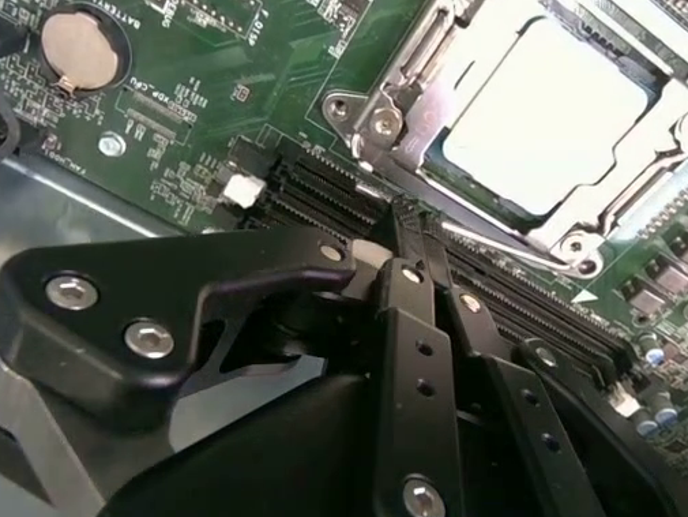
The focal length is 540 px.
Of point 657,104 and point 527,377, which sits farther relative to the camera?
point 657,104

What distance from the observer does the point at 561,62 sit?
0.132 meters

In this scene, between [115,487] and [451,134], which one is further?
[451,134]

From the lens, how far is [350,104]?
0.493 ft

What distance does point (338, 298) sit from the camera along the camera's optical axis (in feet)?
0.355

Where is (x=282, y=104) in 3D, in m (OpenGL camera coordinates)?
(-0.017, 0.043, -0.153)

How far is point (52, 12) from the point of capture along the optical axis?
141mm

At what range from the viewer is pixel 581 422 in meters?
0.100

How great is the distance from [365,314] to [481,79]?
70 millimetres

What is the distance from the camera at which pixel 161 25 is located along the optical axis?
0.477 feet

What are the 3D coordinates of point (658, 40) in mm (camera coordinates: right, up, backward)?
(79, 55, -132)

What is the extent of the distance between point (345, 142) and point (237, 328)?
0.260ft

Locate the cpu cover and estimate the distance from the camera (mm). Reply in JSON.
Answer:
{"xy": [406, 107], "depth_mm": 145}

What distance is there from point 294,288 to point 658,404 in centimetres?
16.5

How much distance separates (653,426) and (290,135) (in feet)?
0.558

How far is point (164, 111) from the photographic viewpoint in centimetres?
15.8

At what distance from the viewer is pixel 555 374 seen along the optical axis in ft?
0.357

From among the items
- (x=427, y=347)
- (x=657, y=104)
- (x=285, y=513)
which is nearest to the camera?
(x=285, y=513)
